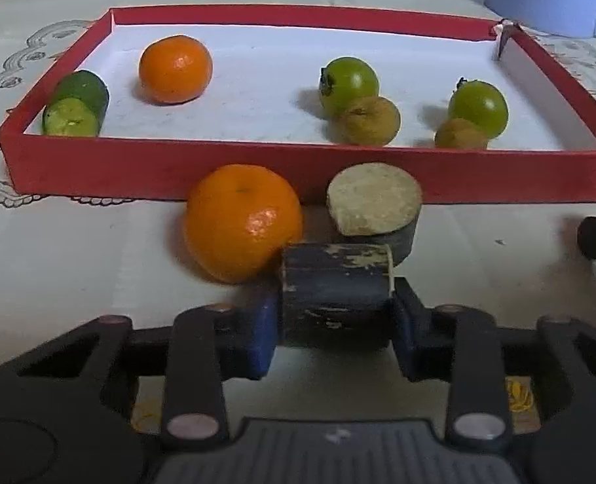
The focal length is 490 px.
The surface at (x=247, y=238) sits 16.4 cm from the camera.
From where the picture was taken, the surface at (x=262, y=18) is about 33.3 cm away.
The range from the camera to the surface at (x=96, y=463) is 5.6 cm.
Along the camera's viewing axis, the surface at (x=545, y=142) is 27.2 cm out.
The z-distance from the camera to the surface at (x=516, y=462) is 5.6 cm.
